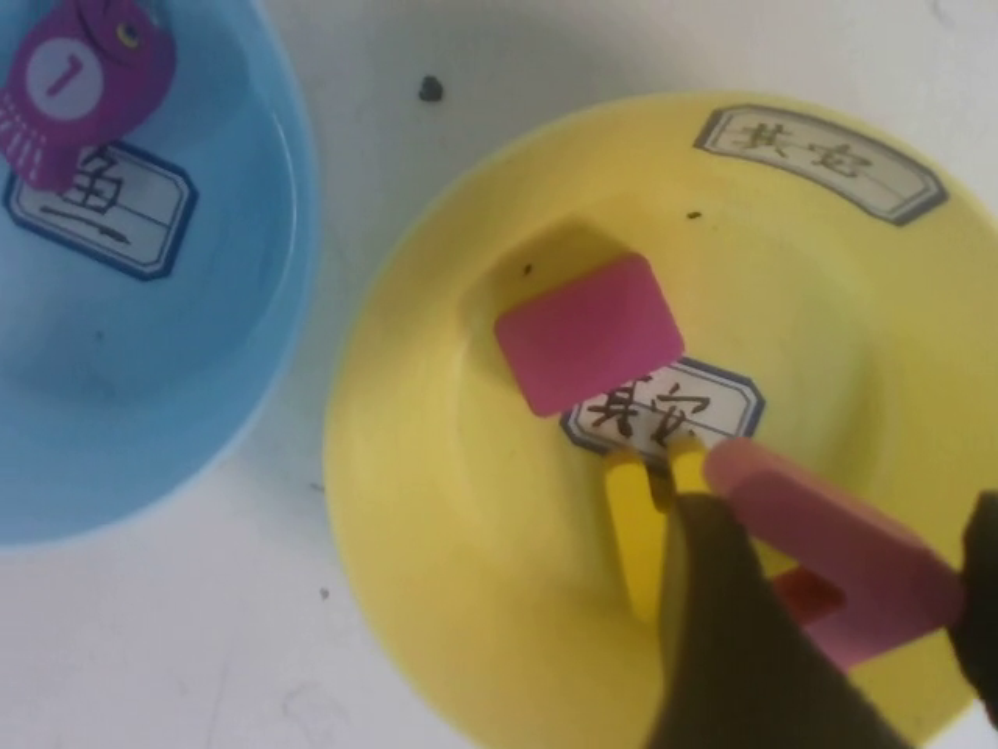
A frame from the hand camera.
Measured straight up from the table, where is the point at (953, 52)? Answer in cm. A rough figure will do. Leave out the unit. 0
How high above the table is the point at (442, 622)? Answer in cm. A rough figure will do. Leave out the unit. 3
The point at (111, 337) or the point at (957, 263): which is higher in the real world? point at (957, 263)
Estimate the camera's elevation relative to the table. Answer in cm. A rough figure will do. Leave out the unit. 20
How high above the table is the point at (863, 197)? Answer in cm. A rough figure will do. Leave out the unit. 3
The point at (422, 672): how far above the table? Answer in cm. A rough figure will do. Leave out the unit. 4
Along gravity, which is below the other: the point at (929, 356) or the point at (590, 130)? point at (929, 356)
